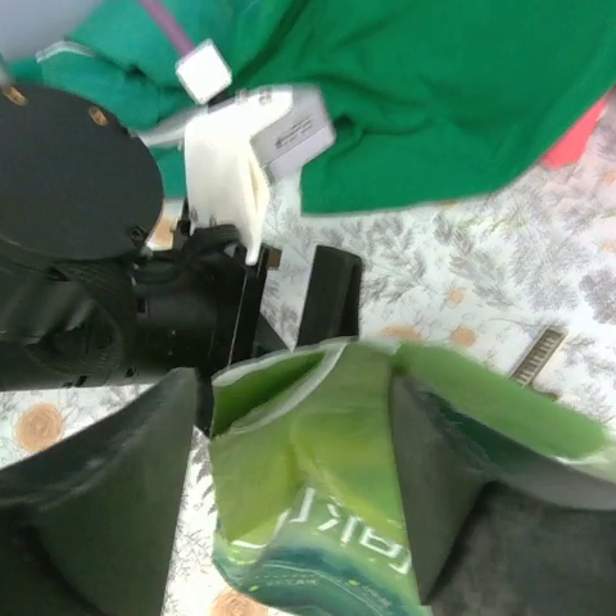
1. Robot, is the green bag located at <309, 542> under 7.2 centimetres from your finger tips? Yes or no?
No.
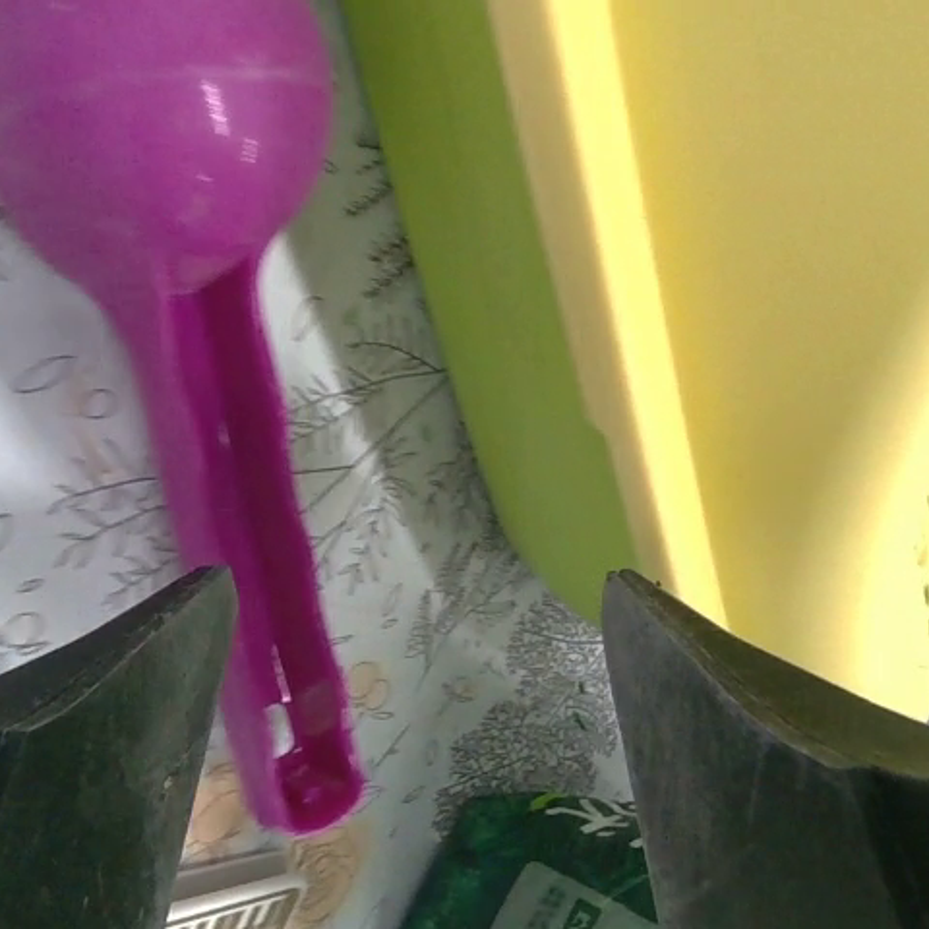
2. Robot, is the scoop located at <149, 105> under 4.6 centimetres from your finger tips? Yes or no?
No.
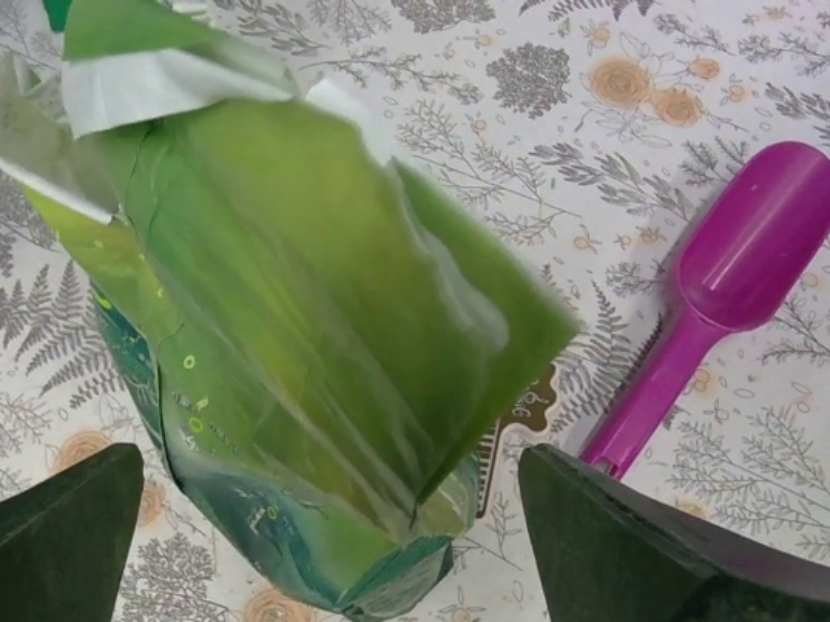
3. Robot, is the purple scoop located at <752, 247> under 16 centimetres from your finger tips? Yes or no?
No.
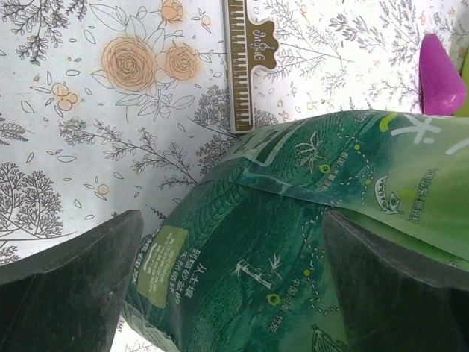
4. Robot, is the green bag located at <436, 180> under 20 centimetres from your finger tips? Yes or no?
Yes.
